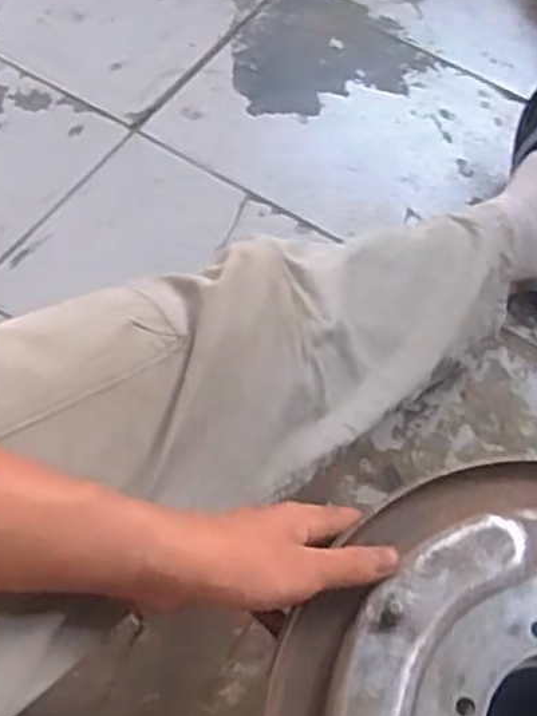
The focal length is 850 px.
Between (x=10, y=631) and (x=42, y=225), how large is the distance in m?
0.58

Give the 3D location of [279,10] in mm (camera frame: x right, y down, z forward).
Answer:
(15, -445, 1065)

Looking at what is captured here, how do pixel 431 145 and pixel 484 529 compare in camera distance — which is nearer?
pixel 484 529

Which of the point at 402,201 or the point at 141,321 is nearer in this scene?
the point at 141,321

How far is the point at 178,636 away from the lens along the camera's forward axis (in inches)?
27.90

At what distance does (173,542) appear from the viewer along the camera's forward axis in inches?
16.17

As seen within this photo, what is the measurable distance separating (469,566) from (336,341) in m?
0.18

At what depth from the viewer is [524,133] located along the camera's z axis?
86.6 cm

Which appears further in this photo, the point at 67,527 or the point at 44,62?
the point at 44,62

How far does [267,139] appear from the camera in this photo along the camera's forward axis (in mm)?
962

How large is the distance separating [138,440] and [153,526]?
0.06 metres

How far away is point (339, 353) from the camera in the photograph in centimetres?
57.5

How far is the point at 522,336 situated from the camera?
830 millimetres

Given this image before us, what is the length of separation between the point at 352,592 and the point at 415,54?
30.15 inches

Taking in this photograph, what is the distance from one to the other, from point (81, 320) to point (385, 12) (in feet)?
2.50

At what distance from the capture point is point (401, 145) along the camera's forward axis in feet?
3.13

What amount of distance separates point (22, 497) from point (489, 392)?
52.7 centimetres

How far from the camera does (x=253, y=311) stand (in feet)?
1.63

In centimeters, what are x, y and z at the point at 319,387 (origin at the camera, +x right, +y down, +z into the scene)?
(3.4, 1.8, 55.4)

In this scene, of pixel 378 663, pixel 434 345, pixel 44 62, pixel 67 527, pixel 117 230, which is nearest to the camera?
pixel 67 527

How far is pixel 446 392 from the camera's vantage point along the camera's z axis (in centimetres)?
80.1

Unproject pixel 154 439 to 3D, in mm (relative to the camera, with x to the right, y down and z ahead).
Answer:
(-58, 42, 458)

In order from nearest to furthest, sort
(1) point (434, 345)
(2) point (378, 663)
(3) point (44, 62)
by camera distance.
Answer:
(2) point (378, 663)
(1) point (434, 345)
(3) point (44, 62)
